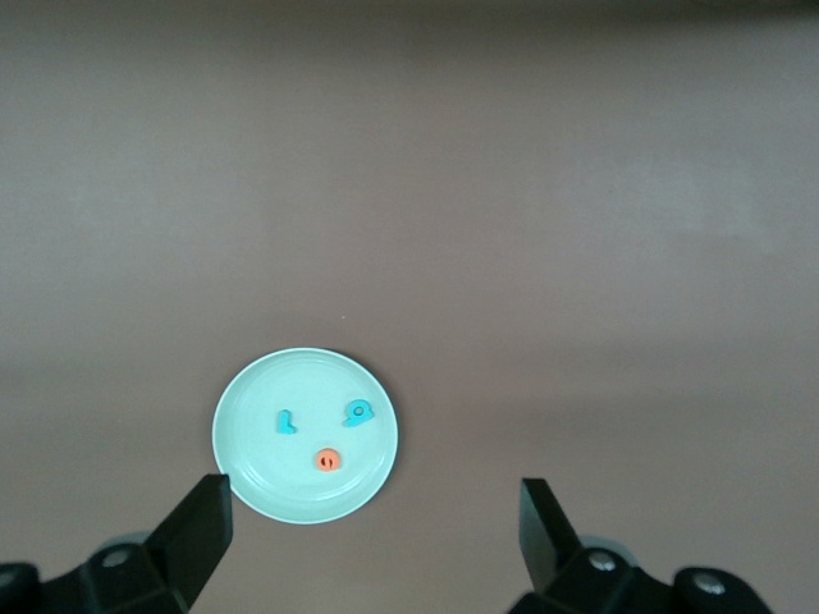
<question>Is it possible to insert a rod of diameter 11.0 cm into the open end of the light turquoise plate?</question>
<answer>yes</answer>
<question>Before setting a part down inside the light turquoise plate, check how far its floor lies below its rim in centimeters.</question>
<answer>1.8</answer>
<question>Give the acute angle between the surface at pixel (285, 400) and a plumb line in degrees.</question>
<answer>88</answer>
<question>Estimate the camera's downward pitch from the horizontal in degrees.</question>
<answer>84</answer>
